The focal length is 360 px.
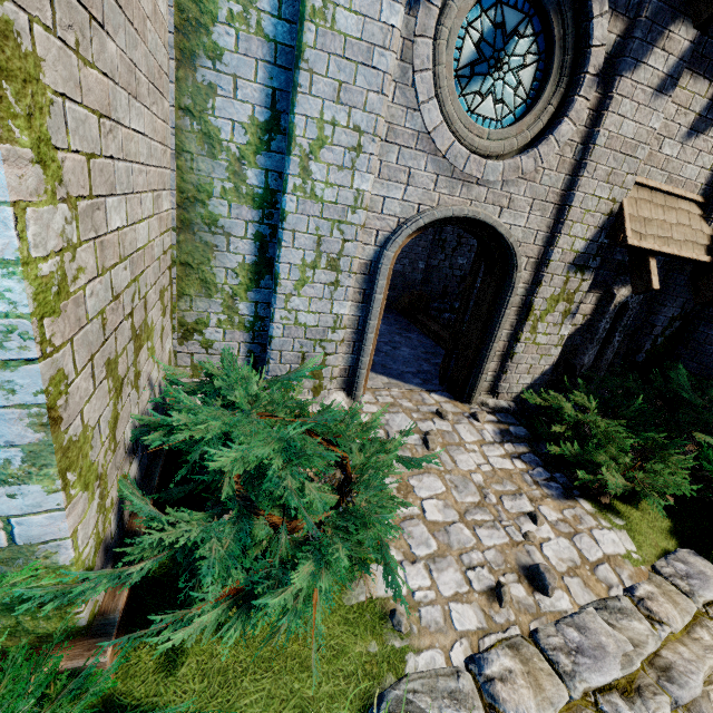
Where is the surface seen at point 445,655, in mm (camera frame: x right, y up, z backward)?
(700, -2363, -2816)

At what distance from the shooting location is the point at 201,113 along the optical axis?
3.54m

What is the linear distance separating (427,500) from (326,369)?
2091 mm

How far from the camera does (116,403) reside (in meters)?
2.28

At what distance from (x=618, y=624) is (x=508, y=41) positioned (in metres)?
6.27

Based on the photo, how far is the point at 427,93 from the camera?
12.8 ft

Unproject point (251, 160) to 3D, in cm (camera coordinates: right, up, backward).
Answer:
(-113, 210, -382)

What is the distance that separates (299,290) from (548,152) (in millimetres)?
3653

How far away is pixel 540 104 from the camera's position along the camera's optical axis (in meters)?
4.46

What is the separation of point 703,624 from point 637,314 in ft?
15.7

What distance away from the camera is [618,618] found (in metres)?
3.37

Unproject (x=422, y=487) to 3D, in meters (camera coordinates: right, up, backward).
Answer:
(0.78, -1.54, -4.19)

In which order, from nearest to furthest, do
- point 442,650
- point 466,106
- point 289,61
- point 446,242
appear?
point 442,650
point 289,61
point 466,106
point 446,242

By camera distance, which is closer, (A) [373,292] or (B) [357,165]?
(B) [357,165]

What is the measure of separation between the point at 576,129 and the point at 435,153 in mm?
2005

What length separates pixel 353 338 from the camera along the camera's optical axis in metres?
4.96

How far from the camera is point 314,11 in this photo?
10.8ft

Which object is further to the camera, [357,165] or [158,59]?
[357,165]

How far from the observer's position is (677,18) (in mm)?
4250

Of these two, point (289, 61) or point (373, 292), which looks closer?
point (289, 61)

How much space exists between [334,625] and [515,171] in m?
5.29

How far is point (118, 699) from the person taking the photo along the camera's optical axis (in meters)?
2.03

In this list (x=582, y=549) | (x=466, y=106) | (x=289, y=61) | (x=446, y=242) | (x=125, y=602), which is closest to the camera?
(x=125, y=602)
